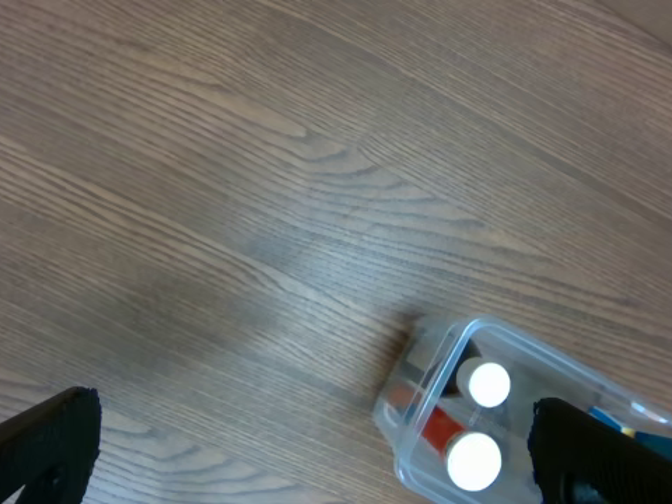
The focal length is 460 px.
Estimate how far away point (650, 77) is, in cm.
46.0
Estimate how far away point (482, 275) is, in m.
0.426
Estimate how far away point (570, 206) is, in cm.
44.3
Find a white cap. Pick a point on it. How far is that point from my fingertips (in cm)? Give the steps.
Where the fingertips would meet: at (310, 414), depth: about 9.5 cm
White cap: at (472, 454), depth: about 27.3 cm
Ahead = object depth - fingertip depth = 27.3 - 9.5 = 17.8 cm
Right of the fingertips: about 9.6 cm
Down from the fingertips: about 8.7 cm
Total distance = sqrt(ahead^2 + right^2 + down^2) = sqrt(17.8^2 + 9.6^2 + 8.7^2) = 22.0 cm
